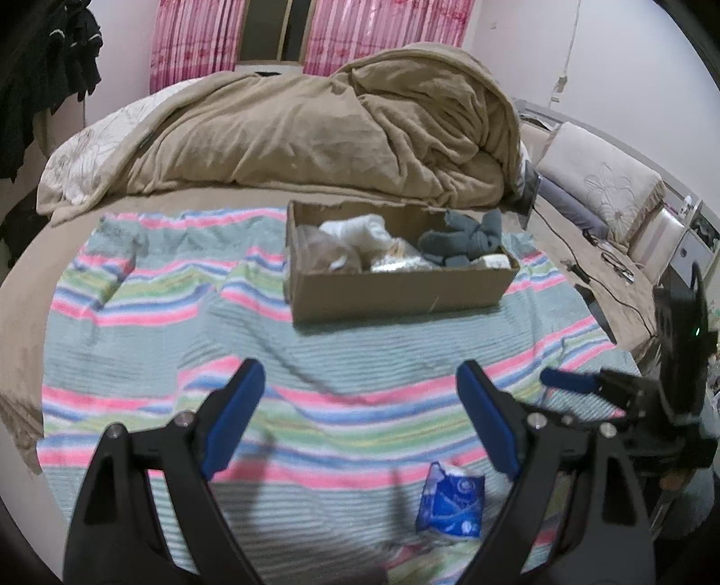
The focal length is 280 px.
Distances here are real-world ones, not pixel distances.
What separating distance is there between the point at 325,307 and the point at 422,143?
0.46 m

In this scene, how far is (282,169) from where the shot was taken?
482mm

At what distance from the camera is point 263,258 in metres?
0.30

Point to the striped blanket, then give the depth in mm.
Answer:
(171, 324), 230 mm

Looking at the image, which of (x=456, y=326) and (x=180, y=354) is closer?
(x=180, y=354)

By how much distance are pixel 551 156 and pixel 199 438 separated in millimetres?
1751

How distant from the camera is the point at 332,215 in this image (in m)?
0.31

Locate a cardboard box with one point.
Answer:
[396, 288]

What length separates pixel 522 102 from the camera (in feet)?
4.94

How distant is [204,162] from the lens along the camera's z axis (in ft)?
1.41

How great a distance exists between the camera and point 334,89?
1.983ft

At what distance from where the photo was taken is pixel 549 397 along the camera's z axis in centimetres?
23.7

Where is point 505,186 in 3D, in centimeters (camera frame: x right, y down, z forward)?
(45.9, -32.6, 73.1)

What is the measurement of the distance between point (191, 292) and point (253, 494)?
20.9cm

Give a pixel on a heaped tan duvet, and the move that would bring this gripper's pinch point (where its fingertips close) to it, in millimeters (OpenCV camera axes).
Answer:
[324,131], offset (-65, -345, 338)

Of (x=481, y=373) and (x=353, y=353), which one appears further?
(x=353, y=353)

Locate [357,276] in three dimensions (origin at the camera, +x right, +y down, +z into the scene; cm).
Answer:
(-0.1, -1.2, 22.1)

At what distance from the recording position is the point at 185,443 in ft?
0.20

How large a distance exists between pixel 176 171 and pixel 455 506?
648 millimetres

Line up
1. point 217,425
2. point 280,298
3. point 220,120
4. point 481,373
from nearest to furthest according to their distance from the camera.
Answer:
point 217,425
point 481,373
point 280,298
point 220,120
